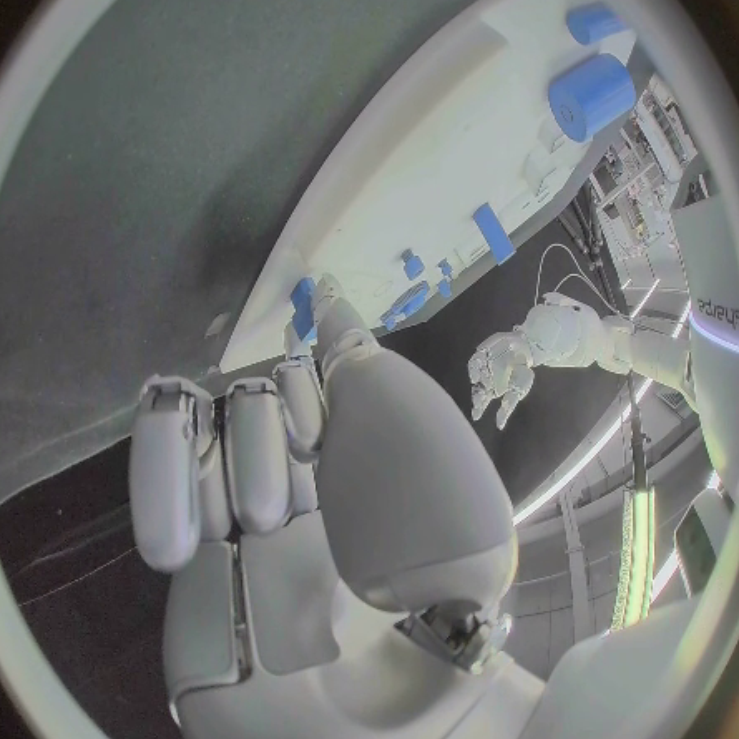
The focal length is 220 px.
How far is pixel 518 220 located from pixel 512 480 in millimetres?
1344

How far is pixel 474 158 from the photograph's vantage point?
0.287 feet

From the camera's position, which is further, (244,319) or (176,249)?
(244,319)

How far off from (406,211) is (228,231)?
8.4 centimetres

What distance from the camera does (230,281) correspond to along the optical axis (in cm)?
9.1

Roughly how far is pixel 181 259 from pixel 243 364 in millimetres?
127

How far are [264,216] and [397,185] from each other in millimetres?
56

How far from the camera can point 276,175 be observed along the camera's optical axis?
63 mm

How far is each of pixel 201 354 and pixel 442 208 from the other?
0.566 feet

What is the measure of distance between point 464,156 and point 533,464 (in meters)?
1.536

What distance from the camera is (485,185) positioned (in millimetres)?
120

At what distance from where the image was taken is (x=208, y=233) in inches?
2.47

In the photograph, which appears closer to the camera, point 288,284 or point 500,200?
point 288,284

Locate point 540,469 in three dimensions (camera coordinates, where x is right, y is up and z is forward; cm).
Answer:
(108.3, -49.4, 112.4)

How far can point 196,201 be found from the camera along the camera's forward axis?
0.164 ft

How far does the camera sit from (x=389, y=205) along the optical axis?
0.093m

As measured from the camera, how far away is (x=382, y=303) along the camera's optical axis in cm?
26.9

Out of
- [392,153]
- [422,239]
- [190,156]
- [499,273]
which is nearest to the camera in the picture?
[190,156]

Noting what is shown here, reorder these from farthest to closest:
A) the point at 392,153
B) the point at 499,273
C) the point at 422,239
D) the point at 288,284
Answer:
the point at 499,273 > the point at 422,239 > the point at 288,284 > the point at 392,153

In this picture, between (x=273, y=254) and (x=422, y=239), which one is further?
(x=422, y=239)

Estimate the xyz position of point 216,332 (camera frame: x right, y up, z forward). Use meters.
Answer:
(-0.094, 0.018, 0.117)

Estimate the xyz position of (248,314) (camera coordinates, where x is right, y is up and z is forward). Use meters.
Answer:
(-0.071, 0.026, 0.117)

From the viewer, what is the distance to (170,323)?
0.080 meters
